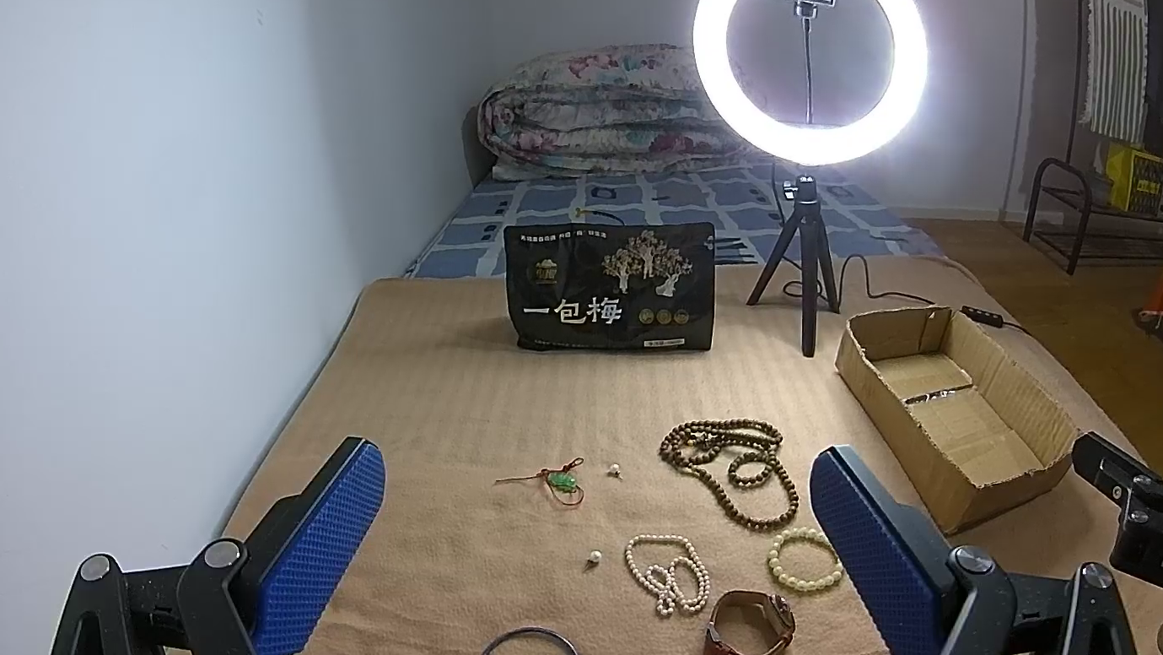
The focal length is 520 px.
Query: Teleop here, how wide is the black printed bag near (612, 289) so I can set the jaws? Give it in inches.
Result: Just about 5.6 in.
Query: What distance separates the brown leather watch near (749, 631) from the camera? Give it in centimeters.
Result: Maybe 28.9 cm.
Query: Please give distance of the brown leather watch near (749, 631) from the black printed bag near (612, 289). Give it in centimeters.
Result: Estimated: 38.6 cm.
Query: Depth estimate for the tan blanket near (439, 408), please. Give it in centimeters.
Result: Looks like 52.3 cm.
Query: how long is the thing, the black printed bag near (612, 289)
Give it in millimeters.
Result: Best guess, 235 mm.
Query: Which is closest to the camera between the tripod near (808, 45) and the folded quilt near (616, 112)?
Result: The closer one is the tripod.
